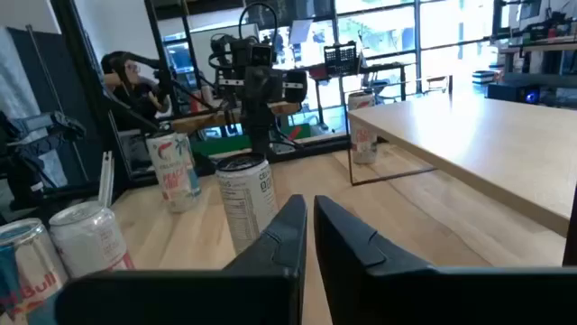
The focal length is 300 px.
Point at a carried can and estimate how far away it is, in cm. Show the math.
Position in the image: (243, 170)
Opposite edges: (225, 207), (274, 195)
Apparent size = sqrt((274 - 225)**2 + (207 - 195)**2) = 50 px
Physical size ~ 5.2 cm
Distance = focal length * physical size / apparent size = 300 * 5.2 / 50 = 31.2 cm
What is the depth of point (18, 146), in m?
0.68
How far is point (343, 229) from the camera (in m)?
0.08
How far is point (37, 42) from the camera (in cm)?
282.3
